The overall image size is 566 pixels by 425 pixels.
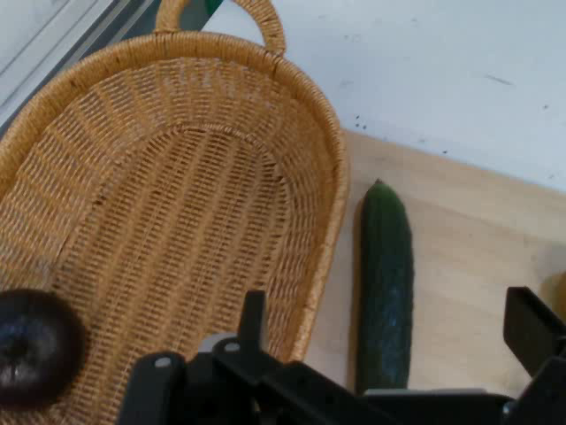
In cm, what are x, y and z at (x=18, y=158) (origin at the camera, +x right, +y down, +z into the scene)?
(-20.2, -4.1, 41.2)

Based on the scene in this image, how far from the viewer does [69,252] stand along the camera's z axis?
0.430 m

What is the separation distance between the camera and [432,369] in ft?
1.232

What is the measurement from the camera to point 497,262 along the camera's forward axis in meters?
0.403

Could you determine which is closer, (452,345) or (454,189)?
(452,345)

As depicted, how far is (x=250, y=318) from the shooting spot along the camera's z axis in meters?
0.145

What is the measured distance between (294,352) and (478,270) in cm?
16.8

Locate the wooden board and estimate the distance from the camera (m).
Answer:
[478,257], 0.406 m

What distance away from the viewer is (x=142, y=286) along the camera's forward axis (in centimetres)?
41.3

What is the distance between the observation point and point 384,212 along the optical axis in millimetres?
395

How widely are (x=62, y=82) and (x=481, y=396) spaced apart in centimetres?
40.5

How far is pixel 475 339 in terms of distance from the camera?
1.252ft

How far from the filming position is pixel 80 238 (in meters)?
0.434

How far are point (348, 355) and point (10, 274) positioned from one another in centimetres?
26.0

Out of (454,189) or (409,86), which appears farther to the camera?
(409,86)

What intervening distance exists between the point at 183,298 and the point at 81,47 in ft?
1.076

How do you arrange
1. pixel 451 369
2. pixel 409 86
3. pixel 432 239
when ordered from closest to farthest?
pixel 451 369, pixel 432 239, pixel 409 86

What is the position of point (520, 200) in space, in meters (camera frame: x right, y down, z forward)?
(0.186, -0.009, 0.423)
